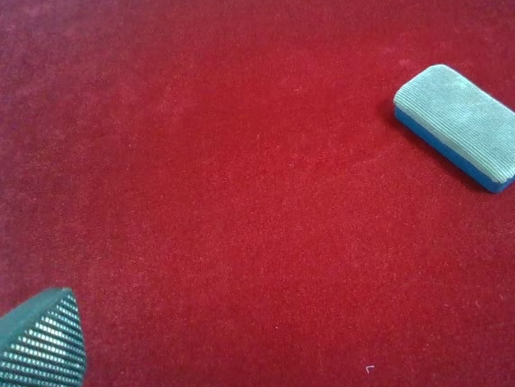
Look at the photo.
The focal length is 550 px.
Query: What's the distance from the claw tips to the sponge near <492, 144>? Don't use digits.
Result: twelve inches
